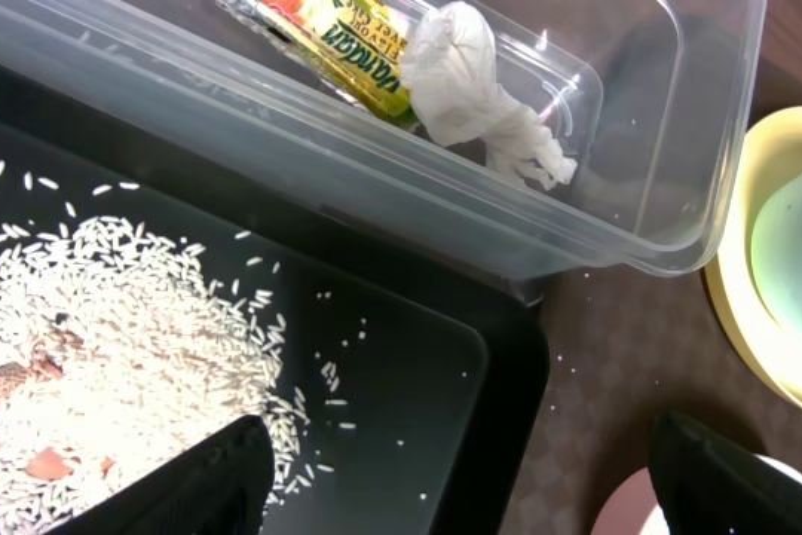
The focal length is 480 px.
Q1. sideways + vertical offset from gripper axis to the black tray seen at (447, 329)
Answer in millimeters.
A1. 3 mm left, 46 mm down

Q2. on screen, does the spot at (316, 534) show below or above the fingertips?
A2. below

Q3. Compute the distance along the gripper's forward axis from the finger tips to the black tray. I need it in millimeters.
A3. 110 mm

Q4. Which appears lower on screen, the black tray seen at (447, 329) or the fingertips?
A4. the fingertips

